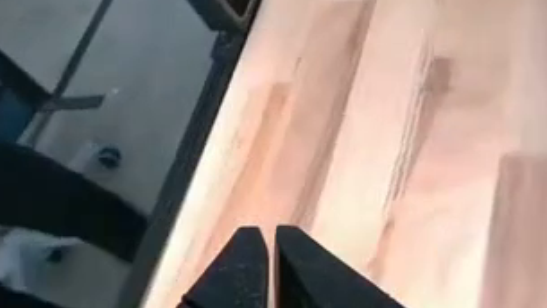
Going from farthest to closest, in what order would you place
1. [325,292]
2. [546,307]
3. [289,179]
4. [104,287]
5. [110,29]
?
[110,29]
[104,287]
[289,179]
[546,307]
[325,292]

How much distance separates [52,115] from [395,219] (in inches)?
75.64

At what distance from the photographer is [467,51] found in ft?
1.11

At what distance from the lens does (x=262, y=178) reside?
0.35 meters

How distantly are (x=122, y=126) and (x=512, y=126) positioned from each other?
161.3cm

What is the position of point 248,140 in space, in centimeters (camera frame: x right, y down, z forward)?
(-1.7, -0.9, 37.6)

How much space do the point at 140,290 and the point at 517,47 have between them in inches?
10.00

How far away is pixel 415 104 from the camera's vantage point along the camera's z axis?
1.098 feet

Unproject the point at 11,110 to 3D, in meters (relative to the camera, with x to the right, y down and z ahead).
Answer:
(-0.596, -0.100, 1.272)

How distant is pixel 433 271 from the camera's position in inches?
11.02

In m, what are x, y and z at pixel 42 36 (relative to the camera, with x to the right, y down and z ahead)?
(-0.973, -0.493, 2.363)

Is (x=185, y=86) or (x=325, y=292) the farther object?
(x=185, y=86)

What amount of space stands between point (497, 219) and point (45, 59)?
2257 millimetres

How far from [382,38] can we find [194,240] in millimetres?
171

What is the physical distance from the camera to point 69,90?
205.4 cm

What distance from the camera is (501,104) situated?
31.1 centimetres

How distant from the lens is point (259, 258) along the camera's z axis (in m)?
0.09

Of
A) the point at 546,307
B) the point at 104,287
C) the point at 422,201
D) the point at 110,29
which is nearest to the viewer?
the point at 546,307

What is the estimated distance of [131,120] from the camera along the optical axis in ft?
5.90

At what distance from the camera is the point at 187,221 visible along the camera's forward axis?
363 millimetres

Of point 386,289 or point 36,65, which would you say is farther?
point 36,65

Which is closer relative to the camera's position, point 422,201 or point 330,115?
point 422,201

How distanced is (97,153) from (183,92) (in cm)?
31.9
